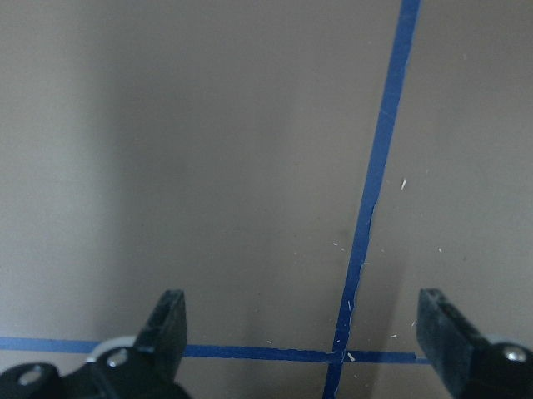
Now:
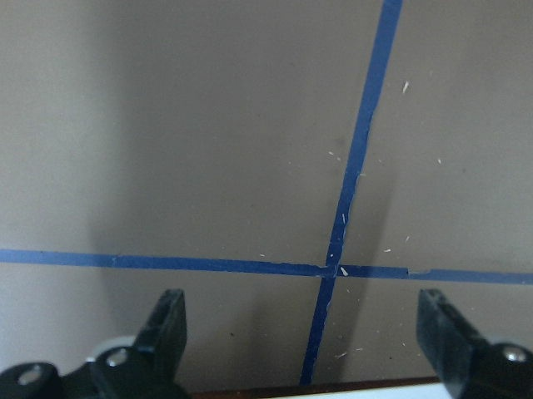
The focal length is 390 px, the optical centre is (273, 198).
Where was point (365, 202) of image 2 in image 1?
[369, 289]
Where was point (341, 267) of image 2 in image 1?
[347, 352]
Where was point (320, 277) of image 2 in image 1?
[327, 363]
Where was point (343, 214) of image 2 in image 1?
[349, 301]
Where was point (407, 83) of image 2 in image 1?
[405, 180]
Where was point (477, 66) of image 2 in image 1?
[470, 164]
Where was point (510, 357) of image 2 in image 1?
on the gripper
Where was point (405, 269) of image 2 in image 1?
[412, 354]
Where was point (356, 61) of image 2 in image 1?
[357, 161]
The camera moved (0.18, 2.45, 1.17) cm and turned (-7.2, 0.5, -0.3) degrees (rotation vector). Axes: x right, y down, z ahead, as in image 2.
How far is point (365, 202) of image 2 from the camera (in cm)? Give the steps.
Same point in image 1: (369, 289)
Lens distortion: small
Corrected for the turn = (369, 289) rotated by (7.2, -0.5, 0.3) degrees = (363, 239)
Shift in y = 239 − 202 = 37 px
Pixels from centre = 239 − 198 = 41 px
Depth = (focal length × move down − pixels from centre × move ahead) ÷ shift = (390 × 2.45 − 41 × 1.17) ÷ 37 = (955.5 − 47.97) ÷ 37 = 907.53 ÷ 37 = 24.5 cm
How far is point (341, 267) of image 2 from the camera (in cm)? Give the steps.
Same point in image 1: (347, 352)
Lens distortion: small
Corrected for the turn = (347, 352) rotated by (7.2, -0.5, 0.3) degrees = (340, 298)
Shift in y = 298 − 267 = 31 px
Pixels from centre = 298 − 198 = 100 px
Depth = (focal length × move down − pixels from centre × move ahead) ÷ shift = (390 × 2.45 − 100 × 1.17) ÷ 31 = (955.5 − 117) ÷ 31 = 838.5 ÷ 31 = 27.0 cm
